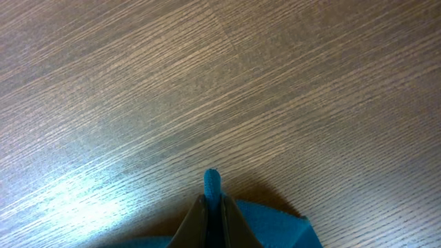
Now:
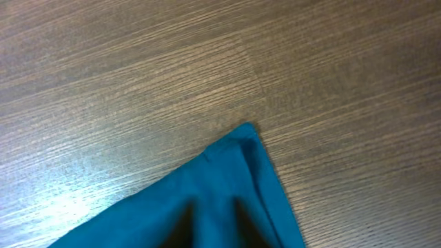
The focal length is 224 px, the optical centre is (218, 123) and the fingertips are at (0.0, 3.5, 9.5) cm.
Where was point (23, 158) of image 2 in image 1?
[25, 147]
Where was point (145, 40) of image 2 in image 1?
[117, 18]
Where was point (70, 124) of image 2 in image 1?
[62, 108]
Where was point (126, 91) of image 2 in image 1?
[108, 69]
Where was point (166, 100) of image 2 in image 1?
[147, 71]
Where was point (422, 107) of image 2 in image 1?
[381, 41]
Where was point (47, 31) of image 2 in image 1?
[23, 23]
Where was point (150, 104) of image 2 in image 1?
[133, 78]
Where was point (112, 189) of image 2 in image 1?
[111, 160]
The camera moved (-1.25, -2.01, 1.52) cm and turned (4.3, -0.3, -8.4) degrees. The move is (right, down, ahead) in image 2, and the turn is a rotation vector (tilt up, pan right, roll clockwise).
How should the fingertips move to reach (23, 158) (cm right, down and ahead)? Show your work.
Same point in image 1: (25, 147)
Lens distortion: small
Without the rotation = (25, 147) rotated by (-4.3, 0.3, 8.4) degrees = (23, 135)
Shift in y = 135 - 158 = -23 px
Pixels from centre = 135 - 123 = 12 px
Depth = (focal length * move down - pixels from centre * move ahead) / shift = (224 * (-2.01) - 12 * 1.52) / (-23) = (-450.24 - 18.24) / (-23) = -468.48 / (-23) = 20.4 cm
Right of the camera ≈ -18.0 cm
Down from the camera ≈ 3.2 cm
Offset = (right, down, depth) - fingertips = (-18.0, 3.2, 20.4) - (0.0, 3.5, 9.5) = (-18.0, -0.3, 10.9) cm
Between the fingers? no
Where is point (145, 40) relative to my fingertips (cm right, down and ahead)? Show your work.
Same point in image 1: (117, 18)
Lens distortion: small, but the parallax is too slight for a reliable depth
Depth by eye ≈ 20.0 cm
Right of the camera = (x - centre x) * depth / focal length = (145 - 218) * 20.0 / 224 = -6.5 cm
Down from the camera = (y - centre y) * depth / focal length = (40 - 123) * 20.0 / 224 = -7.4 cm
Offset = (right, down, depth) - fingertips = (-6.5, -7.4, 20.0) - (0.0, 3.5, 9.5) = (-6.5, -10.9, 10.5) cm
Between the fingers? no
